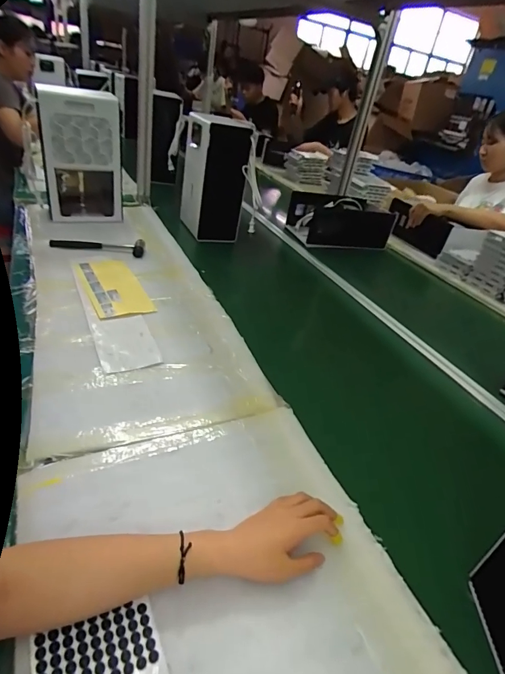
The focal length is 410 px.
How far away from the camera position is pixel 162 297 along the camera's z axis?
3.143ft

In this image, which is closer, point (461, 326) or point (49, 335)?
point (49, 335)

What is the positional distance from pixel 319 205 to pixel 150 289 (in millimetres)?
848

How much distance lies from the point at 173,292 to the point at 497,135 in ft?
4.941

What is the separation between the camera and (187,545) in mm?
423

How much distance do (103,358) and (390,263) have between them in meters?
1.129

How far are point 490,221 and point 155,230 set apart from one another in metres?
1.222

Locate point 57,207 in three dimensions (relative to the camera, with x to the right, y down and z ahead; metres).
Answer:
(-0.607, -0.402, 1.261)

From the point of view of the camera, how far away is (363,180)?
205.8 centimetres

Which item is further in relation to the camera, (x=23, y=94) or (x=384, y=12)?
(x=23, y=94)

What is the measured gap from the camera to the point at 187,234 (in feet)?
4.443

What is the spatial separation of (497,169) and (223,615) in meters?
1.935

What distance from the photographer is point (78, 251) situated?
3.542 feet

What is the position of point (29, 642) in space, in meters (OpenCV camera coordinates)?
(-0.206, 0.282, 0.375)

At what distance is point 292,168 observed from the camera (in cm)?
233.9

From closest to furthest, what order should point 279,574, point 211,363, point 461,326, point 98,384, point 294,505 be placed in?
point 279,574 < point 294,505 < point 98,384 < point 211,363 < point 461,326

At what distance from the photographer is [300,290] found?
4.349 ft

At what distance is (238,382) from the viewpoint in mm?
727

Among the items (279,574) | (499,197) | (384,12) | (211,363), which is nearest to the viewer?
(279,574)

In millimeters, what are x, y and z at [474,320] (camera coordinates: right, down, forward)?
(688, -50, 1260)

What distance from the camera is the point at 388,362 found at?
96.9 centimetres

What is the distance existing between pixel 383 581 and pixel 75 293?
0.797 m

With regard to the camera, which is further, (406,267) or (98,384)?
(406,267)
